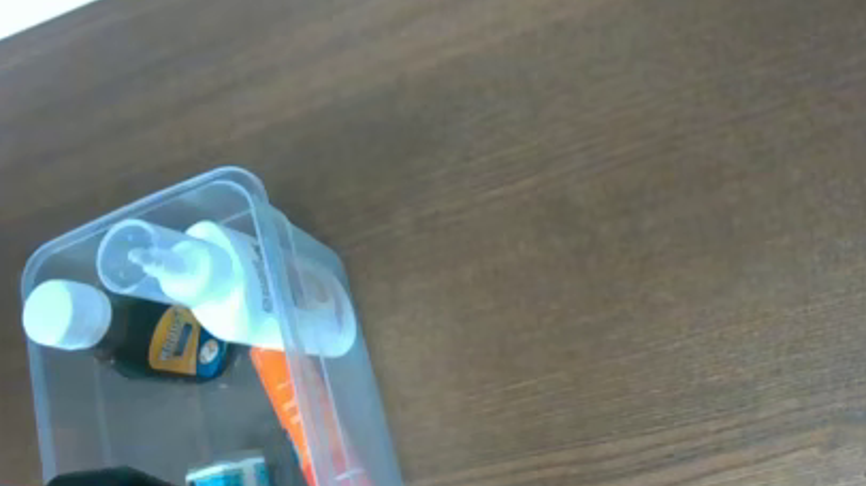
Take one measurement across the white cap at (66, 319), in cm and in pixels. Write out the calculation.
Real size ≈ 3.1 cm
Edge pixels: (66, 280), (66, 348)
Size in the image = 348 - 280 = 68 px
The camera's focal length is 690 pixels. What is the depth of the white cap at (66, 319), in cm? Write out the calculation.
Distance = focal length × real size / size in the image = 690 × 3.1 / 68 = 31.5 cm
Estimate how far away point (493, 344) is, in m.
0.38
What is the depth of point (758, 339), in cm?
35.1
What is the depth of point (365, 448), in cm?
36.3
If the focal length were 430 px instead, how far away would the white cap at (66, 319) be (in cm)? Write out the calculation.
Distance = focal length × real size / size in the image = 430 × 3.1 / 68 = 19.6 cm
